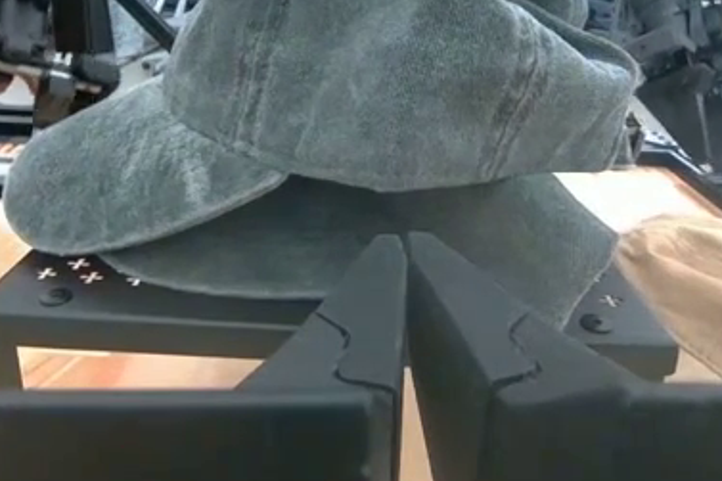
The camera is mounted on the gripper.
Operator: Between the grey hat at (x=389, y=69) and the tan hat at (x=692, y=299), which sits closer to the tool tip?
Robot: grey hat
